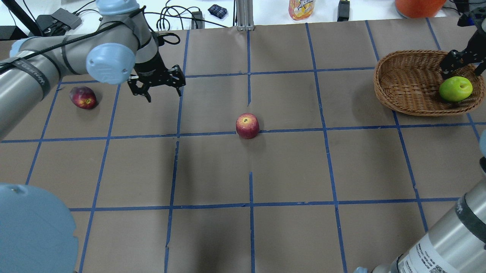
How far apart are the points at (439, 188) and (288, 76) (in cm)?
58.5
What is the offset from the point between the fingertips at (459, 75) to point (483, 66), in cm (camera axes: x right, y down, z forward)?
3.5, -1.6, -4.0
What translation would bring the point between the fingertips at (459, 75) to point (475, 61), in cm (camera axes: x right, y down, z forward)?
-0.9, -2.4, -6.5
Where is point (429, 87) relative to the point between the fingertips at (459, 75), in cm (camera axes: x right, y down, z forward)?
-1.7, 1.6, 10.5
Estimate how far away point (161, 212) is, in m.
0.79
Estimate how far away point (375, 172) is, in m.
0.81
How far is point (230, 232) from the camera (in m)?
0.76
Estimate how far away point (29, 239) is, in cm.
22.2
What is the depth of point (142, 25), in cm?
56.5
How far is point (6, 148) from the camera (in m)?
0.91
